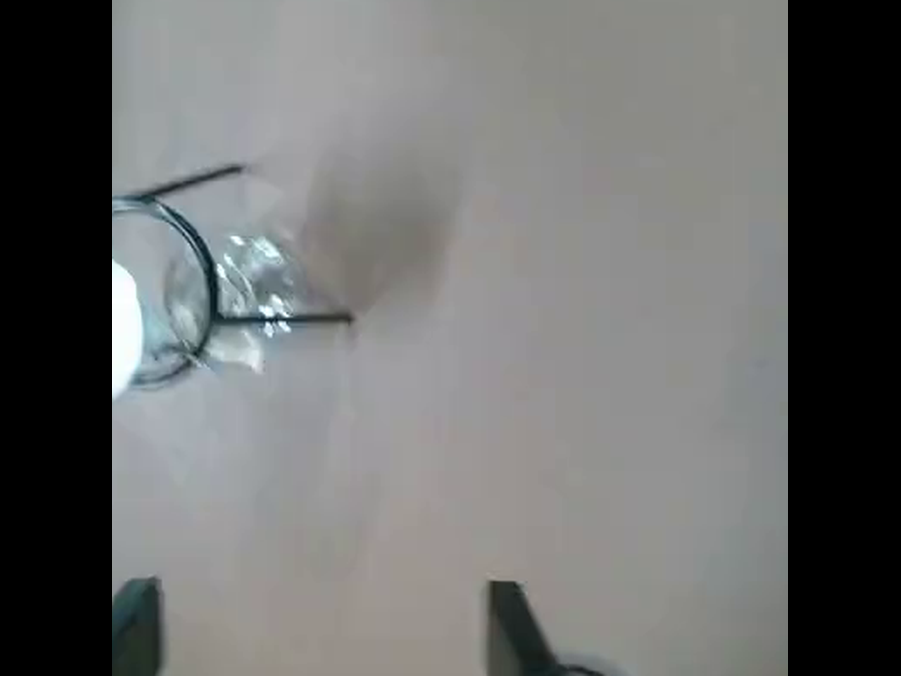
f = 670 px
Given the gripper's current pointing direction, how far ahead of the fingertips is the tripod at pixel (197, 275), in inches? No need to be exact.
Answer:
11 inches
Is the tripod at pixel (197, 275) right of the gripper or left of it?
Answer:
left
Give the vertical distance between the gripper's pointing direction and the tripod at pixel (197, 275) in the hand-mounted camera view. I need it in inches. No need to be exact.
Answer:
3 inches up
